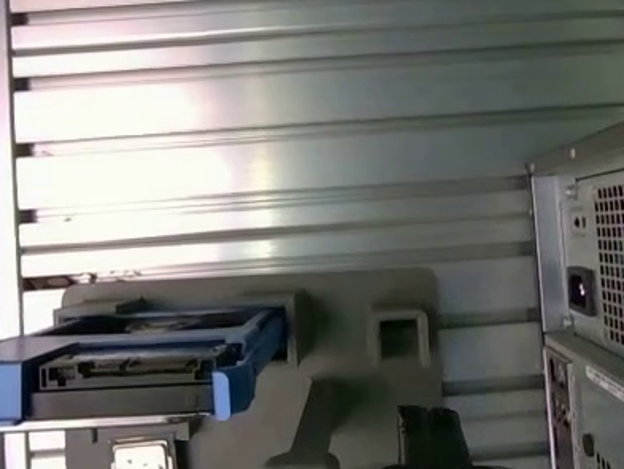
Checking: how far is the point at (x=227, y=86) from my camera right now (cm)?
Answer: approximately 38.1 cm
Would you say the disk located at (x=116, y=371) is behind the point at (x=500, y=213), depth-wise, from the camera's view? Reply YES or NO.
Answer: NO
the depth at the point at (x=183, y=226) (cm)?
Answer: approximately 38.5 cm
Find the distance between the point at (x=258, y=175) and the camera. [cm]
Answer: approximately 38.0 cm
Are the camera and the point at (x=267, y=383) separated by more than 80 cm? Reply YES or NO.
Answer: NO
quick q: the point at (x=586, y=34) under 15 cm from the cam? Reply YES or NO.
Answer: NO
